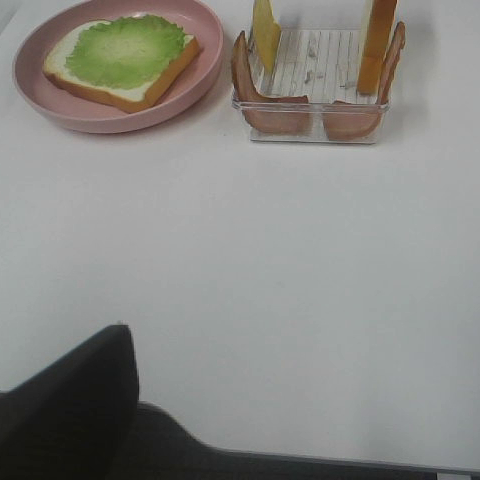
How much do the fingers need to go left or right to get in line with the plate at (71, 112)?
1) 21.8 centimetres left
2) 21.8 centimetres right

1) 21.8 centimetres left

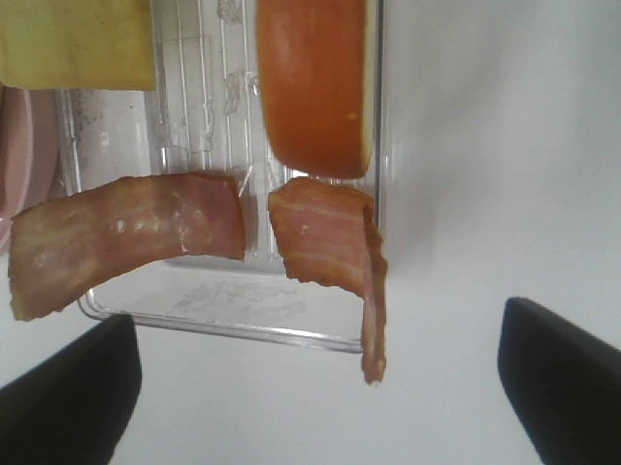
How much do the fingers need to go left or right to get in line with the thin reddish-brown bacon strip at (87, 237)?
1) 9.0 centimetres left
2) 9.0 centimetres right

1) 9.0 centimetres left

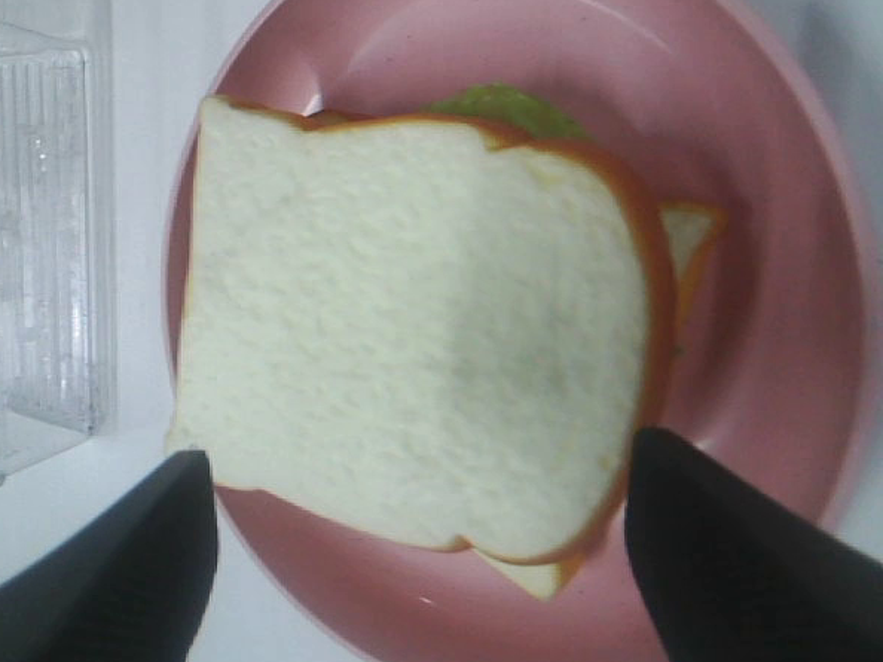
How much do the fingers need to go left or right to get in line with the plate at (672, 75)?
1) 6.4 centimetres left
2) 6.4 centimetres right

2) 6.4 centimetres right

